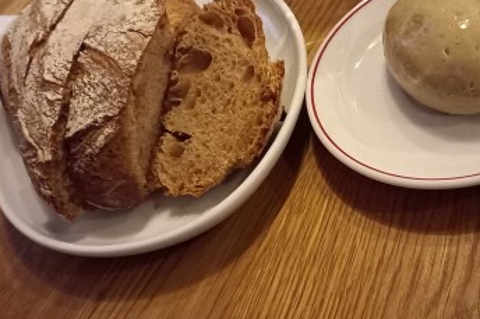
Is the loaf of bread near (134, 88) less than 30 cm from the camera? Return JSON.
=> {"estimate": false}
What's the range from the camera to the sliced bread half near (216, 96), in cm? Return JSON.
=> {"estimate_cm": 52.6}
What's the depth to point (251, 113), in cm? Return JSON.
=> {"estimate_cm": 51.6}
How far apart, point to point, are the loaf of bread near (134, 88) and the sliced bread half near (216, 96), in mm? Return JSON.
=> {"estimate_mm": 49}
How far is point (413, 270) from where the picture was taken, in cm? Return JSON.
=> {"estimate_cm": 45.5}
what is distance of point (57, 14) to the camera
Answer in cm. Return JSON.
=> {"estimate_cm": 53.3}
